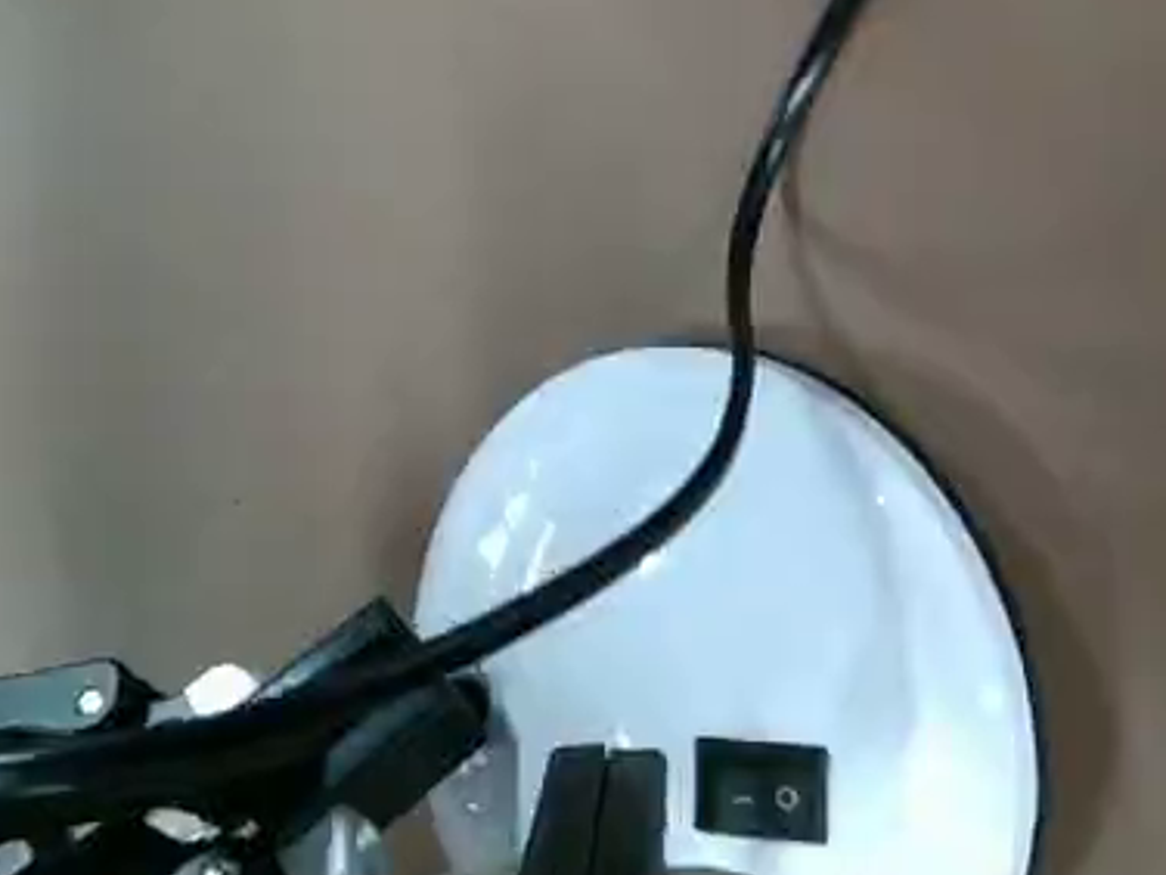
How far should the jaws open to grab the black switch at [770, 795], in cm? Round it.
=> I'd put it at 2 centimetres.
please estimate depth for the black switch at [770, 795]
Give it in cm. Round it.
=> 21 centimetres from the camera.
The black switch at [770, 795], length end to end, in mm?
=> 25 millimetres or so.
